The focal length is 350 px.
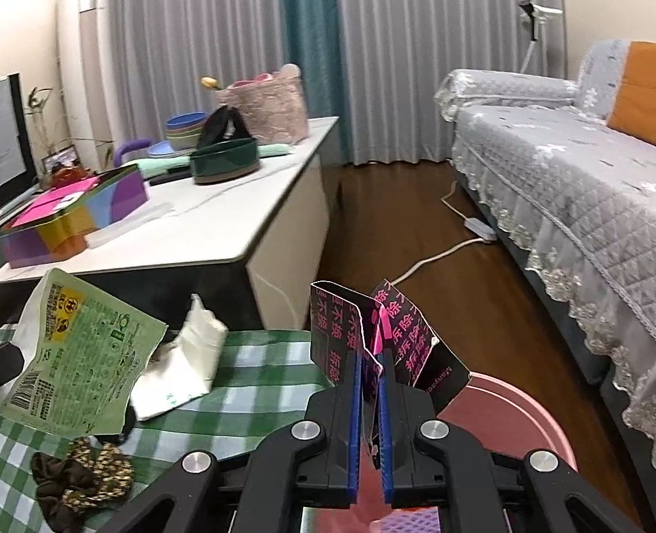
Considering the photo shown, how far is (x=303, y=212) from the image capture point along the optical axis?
25.82 inches

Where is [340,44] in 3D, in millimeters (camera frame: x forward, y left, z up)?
(1786, -37, 1311)

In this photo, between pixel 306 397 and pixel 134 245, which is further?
pixel 134 245

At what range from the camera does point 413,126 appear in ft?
6.578

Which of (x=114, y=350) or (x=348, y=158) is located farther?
(x=348, y=158)

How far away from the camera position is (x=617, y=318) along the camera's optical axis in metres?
0.410

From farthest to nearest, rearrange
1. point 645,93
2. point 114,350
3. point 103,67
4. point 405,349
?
1. point 103,67
2. point 645,93
3. point 114,350
4. point 405,349

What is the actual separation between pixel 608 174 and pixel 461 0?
70.85 inches

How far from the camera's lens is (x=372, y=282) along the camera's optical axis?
1020 millimetres

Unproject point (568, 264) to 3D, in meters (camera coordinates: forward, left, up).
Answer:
(0.566, -0.462, 0.008)

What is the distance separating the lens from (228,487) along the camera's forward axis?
6.5 centimetres

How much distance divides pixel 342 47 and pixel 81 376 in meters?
2.123

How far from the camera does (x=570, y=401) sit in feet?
1.773

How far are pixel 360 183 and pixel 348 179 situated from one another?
0.143 m

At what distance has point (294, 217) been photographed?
58.5 cm

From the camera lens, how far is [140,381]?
338 millimetres

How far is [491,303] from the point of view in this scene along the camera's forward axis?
0.854 meters

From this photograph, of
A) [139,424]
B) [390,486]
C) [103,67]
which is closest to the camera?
[390,486]

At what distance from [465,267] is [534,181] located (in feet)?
1.268

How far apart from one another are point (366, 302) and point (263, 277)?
0.287m

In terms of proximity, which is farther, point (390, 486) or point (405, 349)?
point (405, 349)

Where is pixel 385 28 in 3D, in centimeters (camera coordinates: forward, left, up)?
(170.9, -29.6, 140.4)

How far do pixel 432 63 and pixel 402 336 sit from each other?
2139 millimetres
